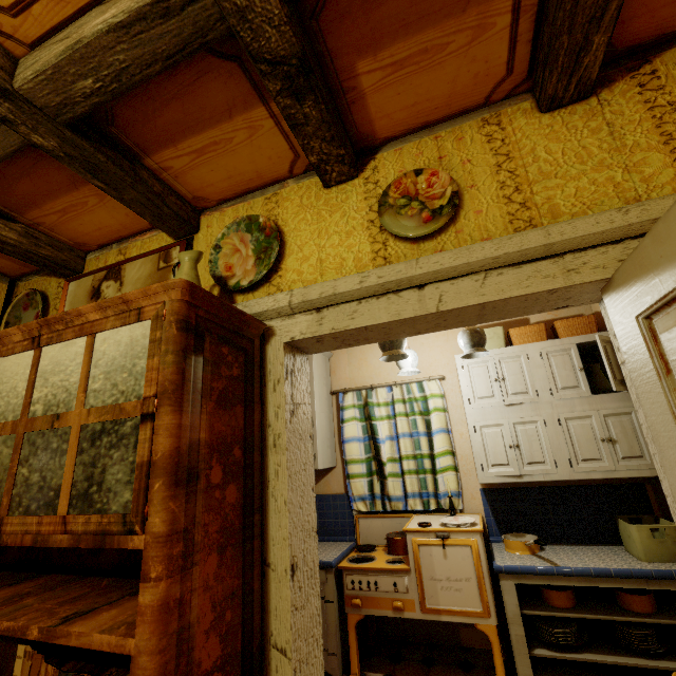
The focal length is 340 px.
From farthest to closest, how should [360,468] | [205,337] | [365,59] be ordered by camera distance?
[360,468], [365,59], [205,337]

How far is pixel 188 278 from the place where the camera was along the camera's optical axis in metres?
1.25

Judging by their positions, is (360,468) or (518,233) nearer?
(518,233)

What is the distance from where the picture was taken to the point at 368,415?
3670 millimetres

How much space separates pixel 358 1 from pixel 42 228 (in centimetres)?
184

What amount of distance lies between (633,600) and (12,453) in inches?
141

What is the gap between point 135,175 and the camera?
1.39 meters

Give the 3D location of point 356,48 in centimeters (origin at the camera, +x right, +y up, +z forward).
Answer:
(6, 93, 108)

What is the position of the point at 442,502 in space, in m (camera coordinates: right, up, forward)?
(0.99, -1.56, 3.22)

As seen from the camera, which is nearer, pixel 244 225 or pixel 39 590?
pixel 39 590

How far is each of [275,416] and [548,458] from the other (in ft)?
8.22

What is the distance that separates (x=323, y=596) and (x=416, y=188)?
10.5 feet

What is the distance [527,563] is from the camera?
249cm

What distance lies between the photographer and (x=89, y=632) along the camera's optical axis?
0.78 m

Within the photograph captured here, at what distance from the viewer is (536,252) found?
41.3 inches

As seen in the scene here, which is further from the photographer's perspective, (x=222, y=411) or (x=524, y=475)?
(x=524, y=475)

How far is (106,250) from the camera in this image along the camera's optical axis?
195 centimetres

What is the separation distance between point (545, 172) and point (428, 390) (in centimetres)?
263

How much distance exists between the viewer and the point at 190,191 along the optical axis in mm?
1608

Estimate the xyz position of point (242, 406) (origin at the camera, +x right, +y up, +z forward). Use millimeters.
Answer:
(-325, -231, 1147)

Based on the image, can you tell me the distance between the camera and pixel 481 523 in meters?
2.75

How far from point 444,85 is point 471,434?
2.59 metres

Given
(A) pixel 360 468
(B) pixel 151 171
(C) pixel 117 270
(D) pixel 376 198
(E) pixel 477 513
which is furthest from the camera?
(A) pixel 360 468
